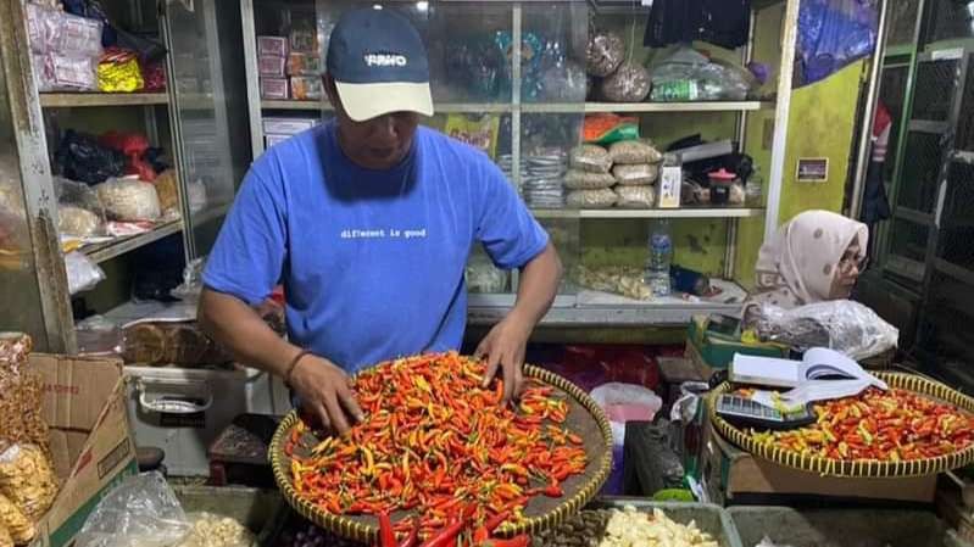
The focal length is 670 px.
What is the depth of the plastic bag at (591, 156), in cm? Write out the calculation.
Edges: (569, 155), (613, 160)
Actual size ≈ 20.6 cm
Size in the image = √((613 − 569)² + (160 − 155)²) = 44 px
Depth = focal length × actual size ÷ size in the image = 670 × 20.6 ÷ 44 = 313.7 cm
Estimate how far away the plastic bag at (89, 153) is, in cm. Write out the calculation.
Edges: (55, 148), (125, 169)
Actual size ≈ 29.1 cm
Size in the image = √((125 − 55)² + (169 − 148)²) = 73 px
Depth = focal length × actual size ÷ size in the image = 670 × 29.1 ÷ 73 = 267.1 cm
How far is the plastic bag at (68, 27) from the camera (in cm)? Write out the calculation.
Edges: (27, 27), (102, 33)
Actual size ≈ 25.6 cm
Size in the image = √((102 − 27)² + (33 − 27)²) = 75 px
Depth = focal length × actual size ÷ size in the image = 670 × 25.6 ÷ 75 = 228.7 cm
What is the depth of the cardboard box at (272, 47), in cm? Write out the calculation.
Edges: (256, 44), (287, 47)
Actual size ≈ 14.3 cm
Size in the image = √((287 − 256)² + (47 − 44)²) = 31 px
Depth = focal length × actual size ÷ size in the image = 670 × 14.3 ÷ 31 = 309.1 cm
